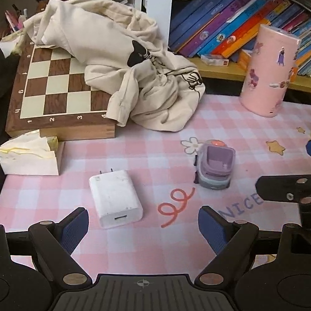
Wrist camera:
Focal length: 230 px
Measured side to side, is the white charger at x=115, y=201 larger than 7 cm? Return a boolean. Answer: false
The pink canister at x=269, y=70 vs the pink checked mat at x=144, y=248, which is nearer the lens? Answer: The nearer one is the pink checked mat.
